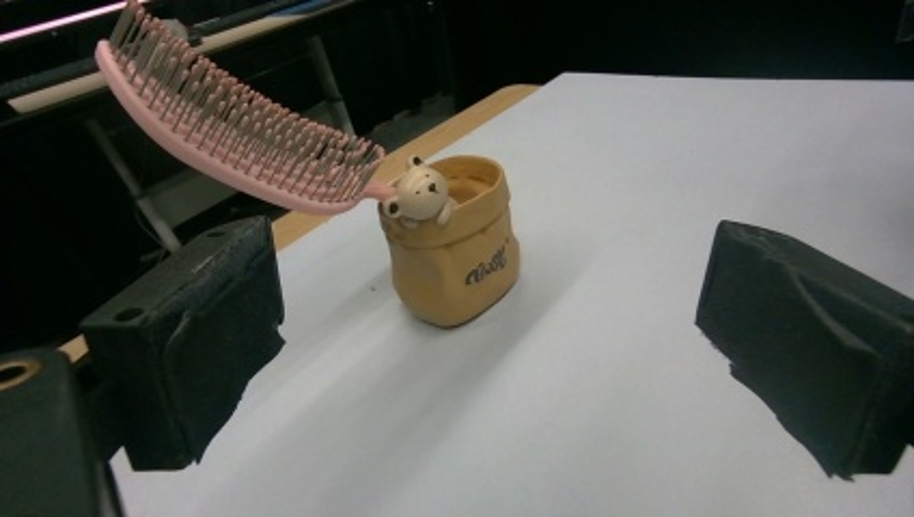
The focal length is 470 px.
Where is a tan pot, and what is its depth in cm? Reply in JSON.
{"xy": [458, 257], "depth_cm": 26.1}
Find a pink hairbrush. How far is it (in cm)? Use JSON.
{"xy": [233, 130], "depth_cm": 19.4}
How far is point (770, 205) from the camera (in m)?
0.319
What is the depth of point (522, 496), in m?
0.199
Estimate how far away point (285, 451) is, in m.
0.241
